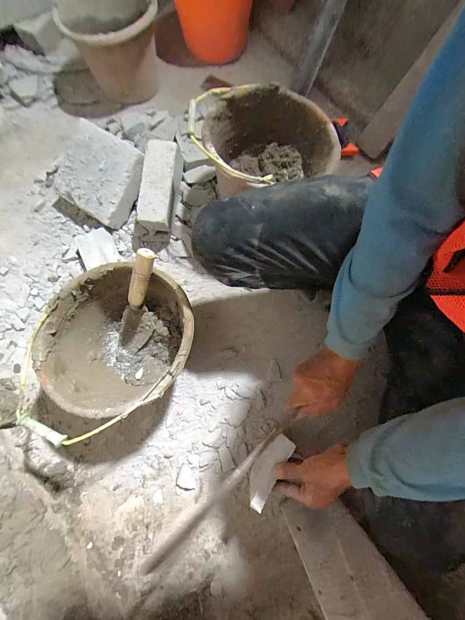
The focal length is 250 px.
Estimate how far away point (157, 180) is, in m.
0.591
